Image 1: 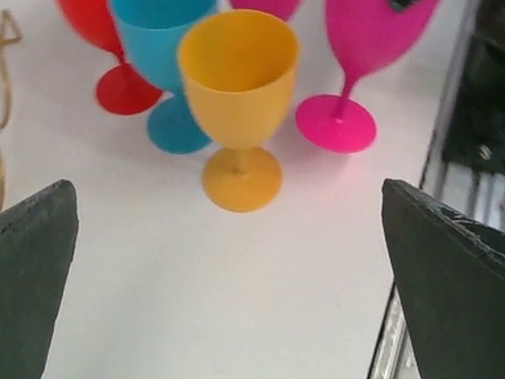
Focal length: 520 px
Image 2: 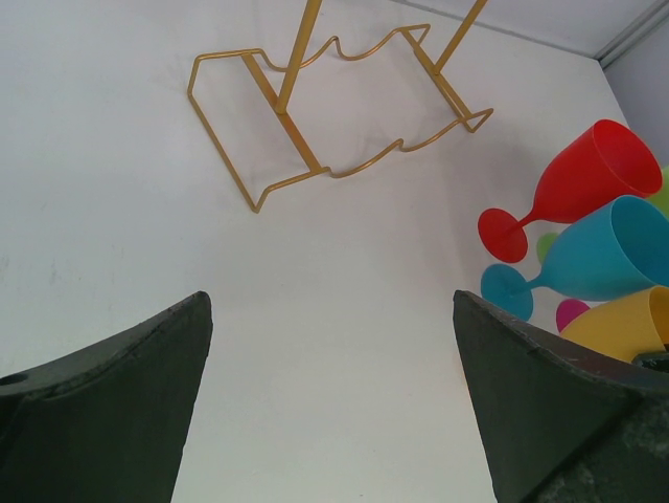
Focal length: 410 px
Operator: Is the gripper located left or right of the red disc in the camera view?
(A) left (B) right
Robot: (A) left
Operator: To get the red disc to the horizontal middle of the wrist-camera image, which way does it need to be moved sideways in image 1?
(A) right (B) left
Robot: (A) right
